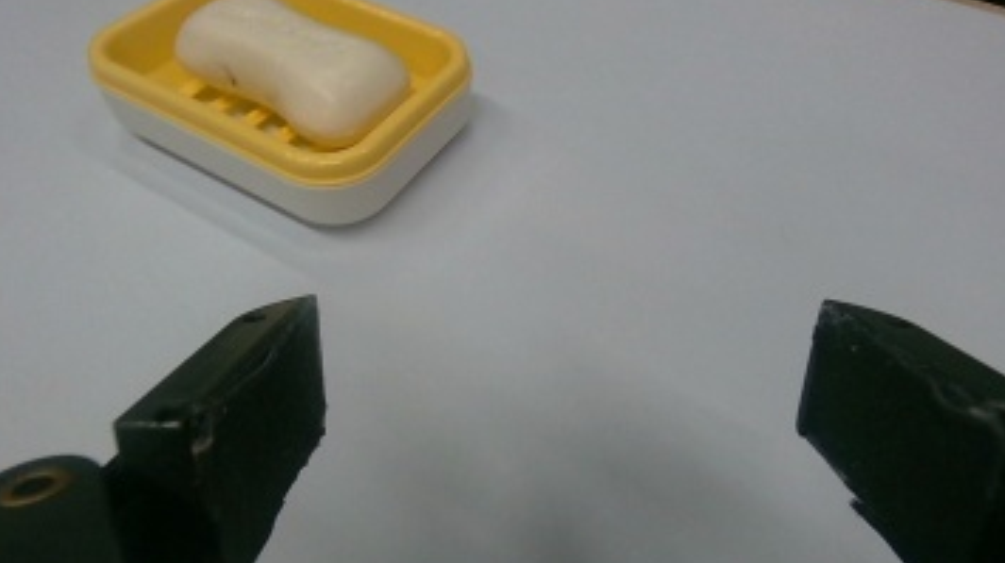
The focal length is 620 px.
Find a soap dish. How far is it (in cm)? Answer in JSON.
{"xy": [324, 185], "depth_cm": 20.2}
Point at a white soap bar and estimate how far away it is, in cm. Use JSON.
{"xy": [307, 69], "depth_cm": 21.8}
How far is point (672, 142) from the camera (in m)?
0.269
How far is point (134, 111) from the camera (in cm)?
22.6
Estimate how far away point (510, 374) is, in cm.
19.9
